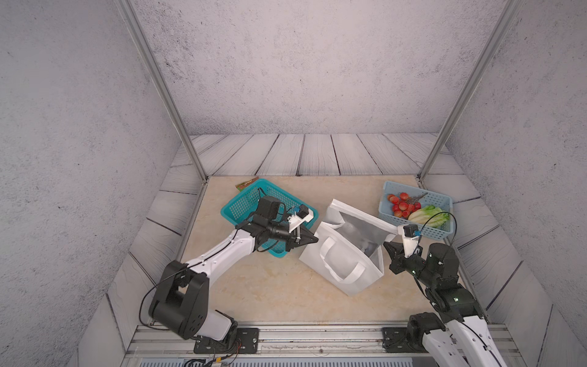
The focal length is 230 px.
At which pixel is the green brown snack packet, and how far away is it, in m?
(240, 186), 1.175 m
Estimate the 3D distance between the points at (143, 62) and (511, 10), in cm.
120.9
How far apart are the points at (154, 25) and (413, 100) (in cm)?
98.2
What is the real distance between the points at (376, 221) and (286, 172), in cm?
67.1
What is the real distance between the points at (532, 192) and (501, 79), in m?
0.393
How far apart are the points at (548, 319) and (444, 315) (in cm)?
37.4
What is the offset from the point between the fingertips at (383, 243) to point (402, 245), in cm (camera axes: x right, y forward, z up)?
1.6, -10.4, 1.7
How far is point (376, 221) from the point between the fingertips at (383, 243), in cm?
10.7
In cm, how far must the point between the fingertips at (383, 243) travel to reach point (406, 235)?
12.1
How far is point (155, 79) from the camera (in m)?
0.856
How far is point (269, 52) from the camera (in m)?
0.828
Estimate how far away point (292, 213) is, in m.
0.693
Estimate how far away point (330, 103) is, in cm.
97.0
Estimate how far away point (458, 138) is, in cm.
99.1
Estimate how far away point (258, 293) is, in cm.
85.2
